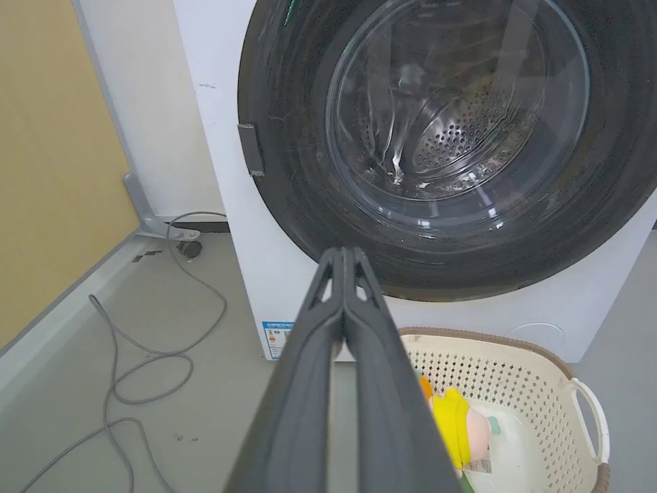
Range to the point at (354, 87)? Use a full sentence.

The point at (354, 87) lies at roughly 399 millimeters from the camera.

When you look at this picture and think about how far things are from the camera, which would you say is nearer, the point at (462, 197) or the point at (167, 453)? Use a full sentence.

Of the point at (462, 197) and the point at (167, 453), the one in front from the camera's view is the point at (462, 197).

Which is the more distant of the point at (174, 129) and the point at (499, 202)? Use a full sentence.

Of the point at (174, 129) and the point at (499, 202), the one with the larger depth is the point at (174, 129).

Which is nearest the camera out of the point at (597, 243) and the point at (88, 457)? Use a full sentence.

Of the point at (597, 243) and the point at (88, 457), the lower depth value goes to the point at (597, 243).

Let me check the distance from the point at (88, 457) to the point at (174, 129). Use a full sentence.

In the real scene, the point at (88, 457) and the point at (174, 129) are separated by 819 millimeters, point to point.

